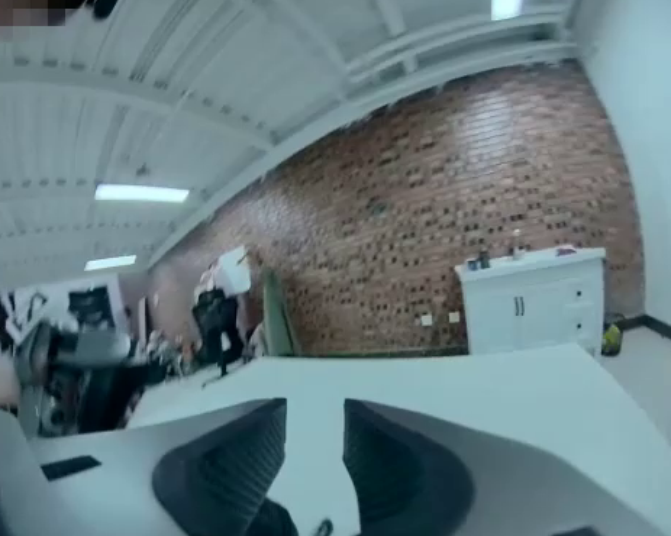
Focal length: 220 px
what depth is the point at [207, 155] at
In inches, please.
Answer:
Somewhere near 99.4 in.
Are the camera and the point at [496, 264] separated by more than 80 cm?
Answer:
yes
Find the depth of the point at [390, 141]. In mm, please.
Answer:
About 1963 mm from the camera.
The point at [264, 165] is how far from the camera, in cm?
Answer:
Somewhere near 269.6 cm.
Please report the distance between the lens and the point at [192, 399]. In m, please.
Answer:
Depth: 0.425 m.
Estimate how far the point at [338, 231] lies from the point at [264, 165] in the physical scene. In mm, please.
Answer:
Somewhere around 1419 mm.
